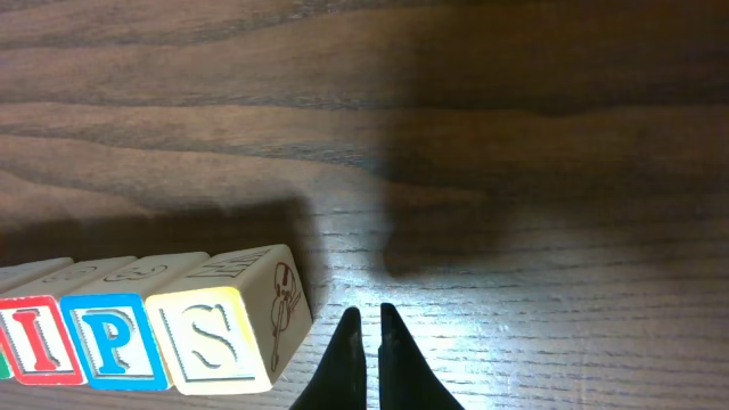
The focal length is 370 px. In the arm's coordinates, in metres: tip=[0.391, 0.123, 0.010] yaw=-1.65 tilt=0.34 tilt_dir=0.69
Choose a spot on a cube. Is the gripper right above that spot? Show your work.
Cube: at (229, 313)
Where the gripper would land: (375, 306)
Gap right in the picture ≈ -0.030 m
Gap up in the picture ≈ 0.009 m
Picture right, in the arm's axes = (cos(yaw), sin(yaw)) = (cos(-1.65), sin(-1.65)) = (-0.079, -0.997)
Picture up, in the arm's axes = (-sin(yaw), cos(yaw)) = (0.997, -0.079)
Move = gap right · picture right + gap up · picture up = -0.030 · (-0.079, -0.997) + 0.009 · (0.997, -0.079) = (0.011, 0.029) m
Target = tip + move = (0.391, 0.123) + (0.011, 0.029) = (0.402, 0.152) m
Length of the move = √(0.011² + 0.029²) = 0.031 m
Lined up (within 0.02 m)? 0.031 ≥ 0.02, so no
